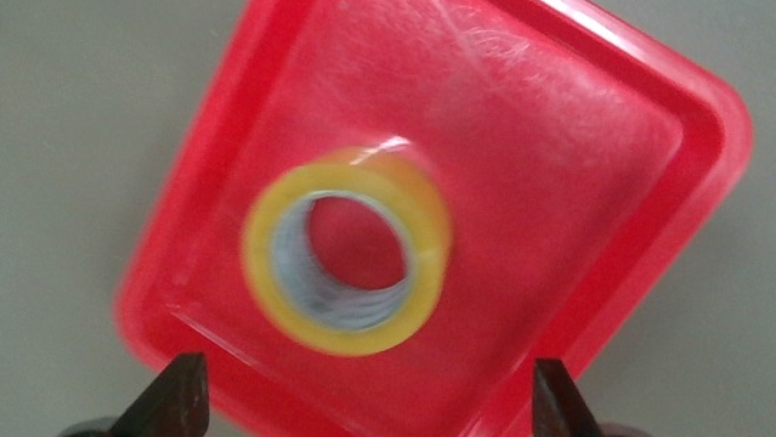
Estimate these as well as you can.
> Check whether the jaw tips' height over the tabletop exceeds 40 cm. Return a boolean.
false
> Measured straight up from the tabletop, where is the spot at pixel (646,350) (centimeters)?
Its height is 0.0 cm.
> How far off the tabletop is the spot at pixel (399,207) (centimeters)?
It's 5.6 cm up.
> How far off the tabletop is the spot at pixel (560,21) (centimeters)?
It's 2.3 cm up.
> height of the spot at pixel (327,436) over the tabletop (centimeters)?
Its height is 2.2 cm.
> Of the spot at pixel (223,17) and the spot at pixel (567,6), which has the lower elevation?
The spot at pixel (223,17) is lower.
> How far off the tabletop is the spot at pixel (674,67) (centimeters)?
Its height is 3.1 cm.
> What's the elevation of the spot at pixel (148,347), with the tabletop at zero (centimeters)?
It's 3.5 cm up.
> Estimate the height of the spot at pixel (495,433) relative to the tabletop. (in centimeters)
Its height is 2.6 cm.
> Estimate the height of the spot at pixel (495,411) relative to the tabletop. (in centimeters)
Its height is 1.7 cm.
